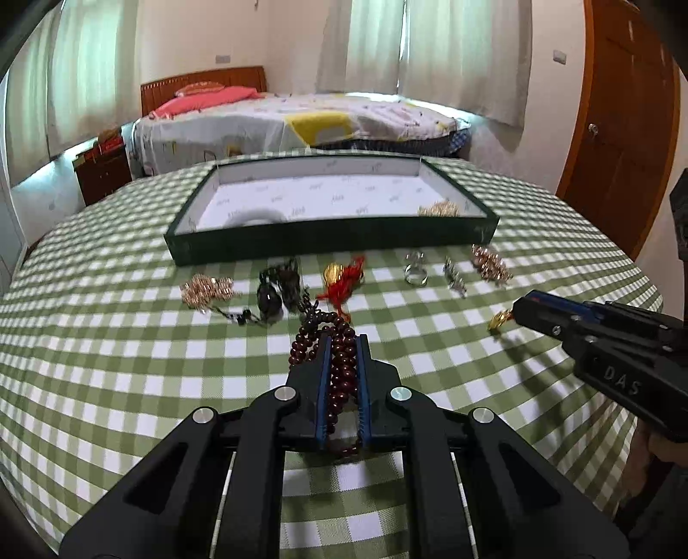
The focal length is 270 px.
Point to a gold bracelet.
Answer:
(207, 290)

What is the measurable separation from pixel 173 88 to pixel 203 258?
2.545 metres

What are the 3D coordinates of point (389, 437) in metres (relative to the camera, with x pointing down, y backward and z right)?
(0.046, -0.065, 0.013)

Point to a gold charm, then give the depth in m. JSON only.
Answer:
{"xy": [342, 280], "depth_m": 0.193}

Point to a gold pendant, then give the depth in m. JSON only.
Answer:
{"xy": [499, 320], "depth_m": 0.173}

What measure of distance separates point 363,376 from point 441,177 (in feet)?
1.121

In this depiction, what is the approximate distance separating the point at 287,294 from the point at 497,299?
0.174m

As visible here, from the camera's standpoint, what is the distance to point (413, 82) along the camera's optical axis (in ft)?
4.639

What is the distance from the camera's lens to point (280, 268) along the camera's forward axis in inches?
7.71

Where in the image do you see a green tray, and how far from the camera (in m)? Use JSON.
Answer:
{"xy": [336, 241], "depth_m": 0.230}

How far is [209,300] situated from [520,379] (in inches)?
9.20

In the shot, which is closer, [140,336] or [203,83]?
[140,336]

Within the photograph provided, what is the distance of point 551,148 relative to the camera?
1.143 meters

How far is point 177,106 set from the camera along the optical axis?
1.398 metres

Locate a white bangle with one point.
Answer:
(258, 215)

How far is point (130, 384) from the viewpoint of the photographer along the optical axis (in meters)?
0.122

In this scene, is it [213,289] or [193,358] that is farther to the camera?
[213,289]

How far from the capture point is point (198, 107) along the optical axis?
1.461 metres

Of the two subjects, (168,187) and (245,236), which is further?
(168,187)

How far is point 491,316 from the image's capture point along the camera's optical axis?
18.7 cm

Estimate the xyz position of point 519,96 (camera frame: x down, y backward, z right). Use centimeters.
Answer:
(-109.8, -105.4, 105.5)

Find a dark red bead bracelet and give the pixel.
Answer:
(340, 366)

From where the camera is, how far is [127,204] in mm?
330
